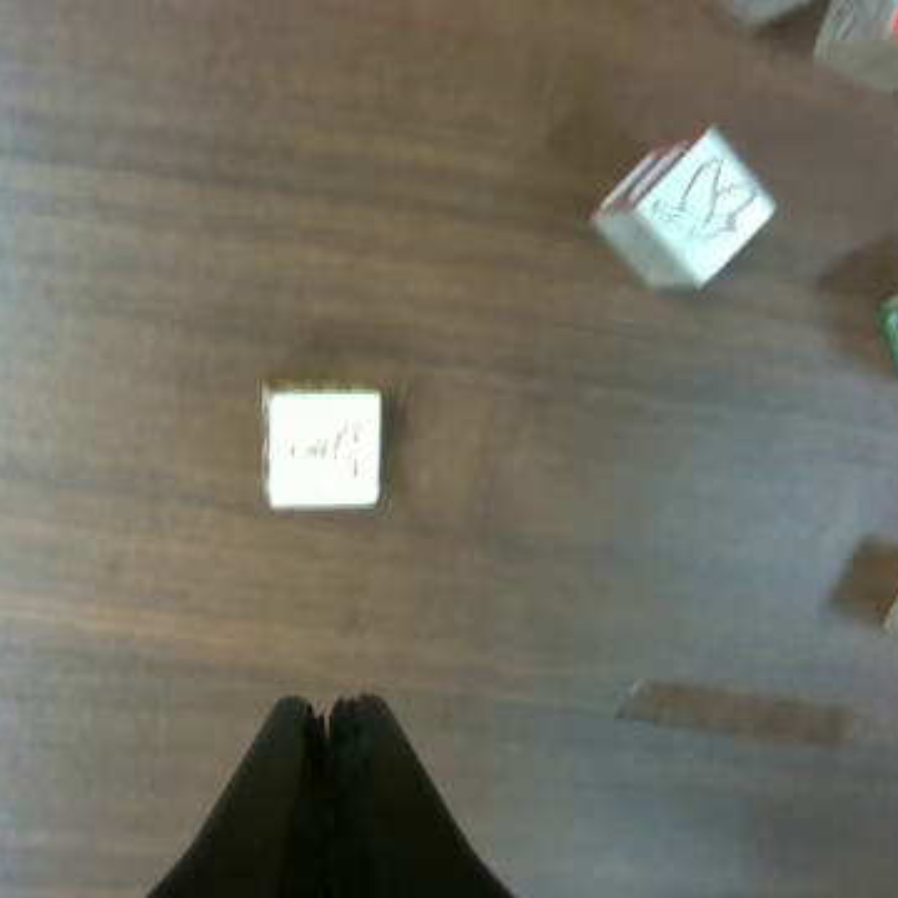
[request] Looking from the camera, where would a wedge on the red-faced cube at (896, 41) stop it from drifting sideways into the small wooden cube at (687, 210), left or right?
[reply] left
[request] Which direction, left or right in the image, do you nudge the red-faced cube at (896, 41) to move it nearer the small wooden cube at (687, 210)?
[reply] left
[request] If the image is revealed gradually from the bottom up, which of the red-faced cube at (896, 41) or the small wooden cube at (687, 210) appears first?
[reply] the small wooden cube
